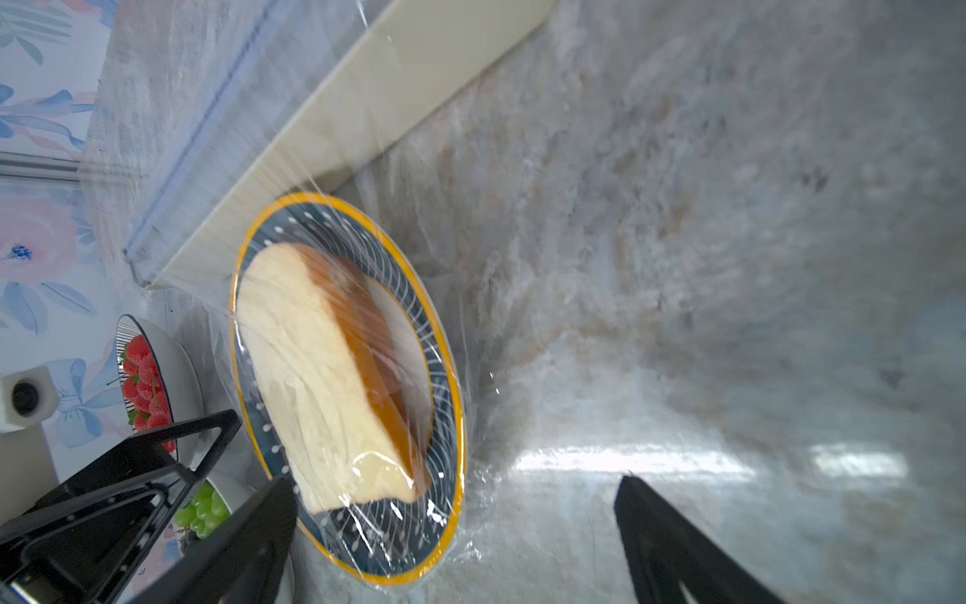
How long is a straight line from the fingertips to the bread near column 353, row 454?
0.106 meters.
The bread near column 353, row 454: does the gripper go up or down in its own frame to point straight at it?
Down.
